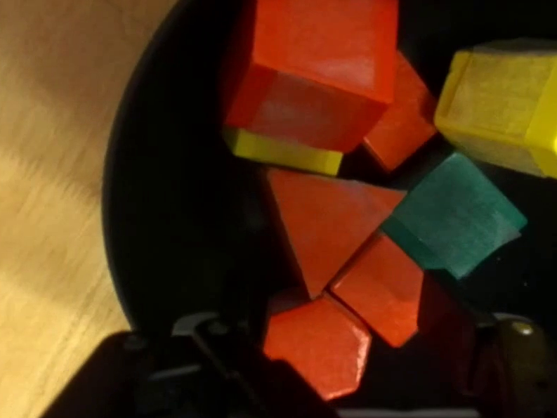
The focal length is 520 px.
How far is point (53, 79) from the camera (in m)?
0.187
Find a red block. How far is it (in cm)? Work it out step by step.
Position in the image: (309, 65)
Edge pixels: (224, 66), (393, 77)
Size in the image = √((393 − 224)² + (77 − 66)²) = 169 px
True size ≈ 4.6 cm
Distance from the camera = focal length × true size / size in the image = 520 × 4.6 / 169 = 14.2 cm
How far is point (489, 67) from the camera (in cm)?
15.7
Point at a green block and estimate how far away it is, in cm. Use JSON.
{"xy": [456, 220], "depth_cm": 18.4}
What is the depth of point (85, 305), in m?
0.224
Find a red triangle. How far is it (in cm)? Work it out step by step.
Position in the image: (334, 209)
Edge pixels: (317, 295), (335, 179)
Size in the image = √((335 − 317)² + (295 − 179)²) = 117 px
True size ≈ 3.9 cm
Distance from the camera = focal length × true size / size in the image = 520 × 3.9 / 117 = 17.3 cm
